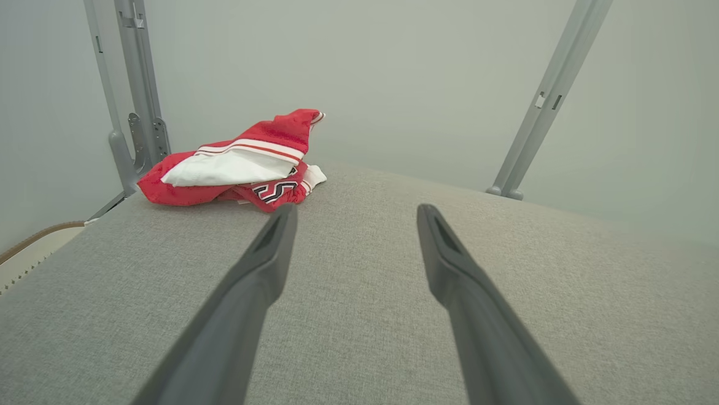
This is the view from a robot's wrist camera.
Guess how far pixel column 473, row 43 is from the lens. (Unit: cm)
63.2
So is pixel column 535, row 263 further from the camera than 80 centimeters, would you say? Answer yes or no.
No.
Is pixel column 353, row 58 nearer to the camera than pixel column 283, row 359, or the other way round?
pixel column 283, row 359
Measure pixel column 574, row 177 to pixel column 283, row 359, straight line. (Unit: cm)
83.3
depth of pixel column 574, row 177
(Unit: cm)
76.7
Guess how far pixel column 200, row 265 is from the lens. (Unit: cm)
27.2
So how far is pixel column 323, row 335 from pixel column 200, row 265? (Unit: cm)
13.3
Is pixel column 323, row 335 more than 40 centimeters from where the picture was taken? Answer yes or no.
No.
